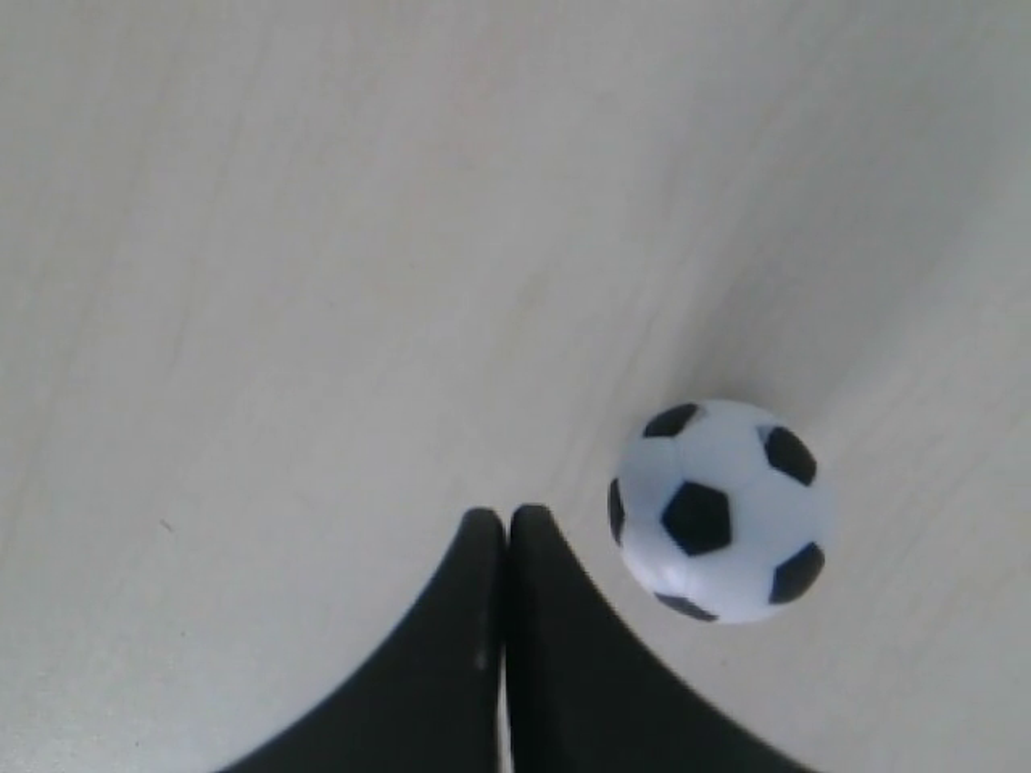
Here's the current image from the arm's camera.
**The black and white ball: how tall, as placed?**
3.5 cm.

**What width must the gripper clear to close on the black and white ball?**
3.3 cm.

